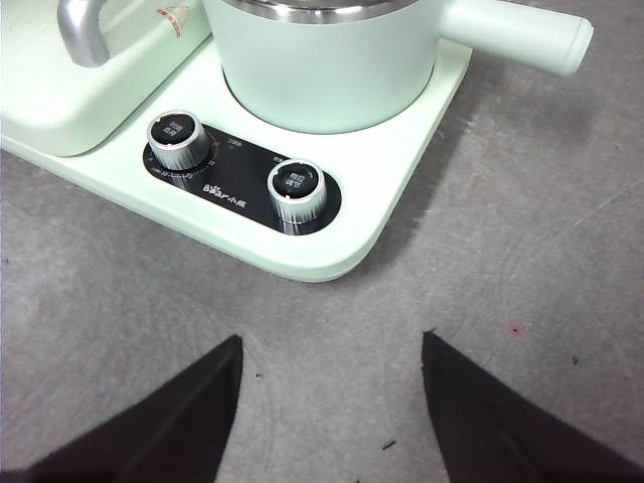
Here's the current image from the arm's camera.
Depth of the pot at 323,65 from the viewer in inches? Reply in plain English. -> The estimated depth of the pot at 323,65 from the camera is 10.1 in.
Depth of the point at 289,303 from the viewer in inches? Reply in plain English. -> The estimated depth of the point at 289,303 from the camera is 11.9 in.
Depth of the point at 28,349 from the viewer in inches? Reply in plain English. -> The estimated depth of the point at 28,349 from the camera is 11.4 in.
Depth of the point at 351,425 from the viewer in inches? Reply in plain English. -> The estimated depth of the point at 351,425 from the camera is 10.3 in.
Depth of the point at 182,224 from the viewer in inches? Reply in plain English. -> The estimated depth of the point at 182,224 from the camera is 11.0 in.
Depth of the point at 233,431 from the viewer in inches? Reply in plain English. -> The estimated depth of the point at 233,431 from the camera is 10.3 in.
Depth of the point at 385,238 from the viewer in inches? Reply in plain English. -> By my estimate, the point at 385,238 is 12.8 in from the camera.
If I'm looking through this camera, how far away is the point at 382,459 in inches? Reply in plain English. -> The estimated depth of the point at 382,459 from the camera is 9.9 in.
